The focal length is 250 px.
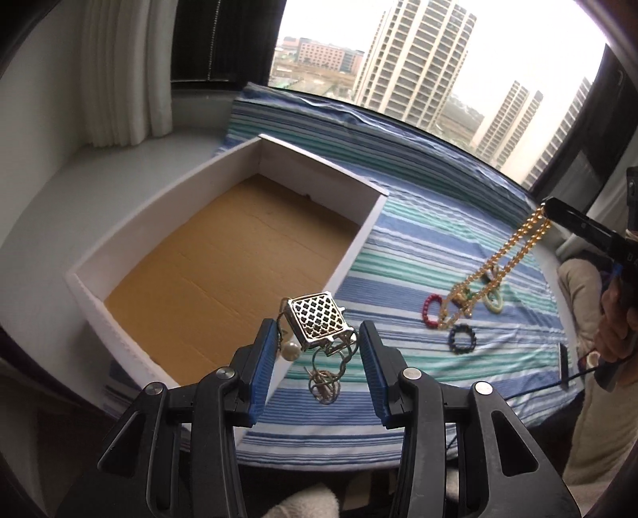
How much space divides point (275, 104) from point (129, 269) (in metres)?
0.580

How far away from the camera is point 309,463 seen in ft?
0.799

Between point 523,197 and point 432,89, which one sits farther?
point 523,197

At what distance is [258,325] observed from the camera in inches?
13.52

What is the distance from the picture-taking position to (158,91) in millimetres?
475

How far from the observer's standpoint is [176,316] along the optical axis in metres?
0.318

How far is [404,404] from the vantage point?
0.065 metres

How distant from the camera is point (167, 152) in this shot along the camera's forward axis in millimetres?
554

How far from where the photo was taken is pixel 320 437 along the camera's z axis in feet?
0.881

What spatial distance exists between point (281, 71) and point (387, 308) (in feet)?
2.624

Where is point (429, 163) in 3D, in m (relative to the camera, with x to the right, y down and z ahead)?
(0.365, -0.324, 0.690)

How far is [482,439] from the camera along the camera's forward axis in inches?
1.73

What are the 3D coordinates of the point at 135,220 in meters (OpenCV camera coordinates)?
(-0.273, -0.065, 0.293)

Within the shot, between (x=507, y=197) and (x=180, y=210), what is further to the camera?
(x=507, y=197)

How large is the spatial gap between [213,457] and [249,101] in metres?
0.776

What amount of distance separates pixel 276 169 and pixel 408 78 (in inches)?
23.20

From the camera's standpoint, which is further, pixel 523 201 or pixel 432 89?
pixel 523 201
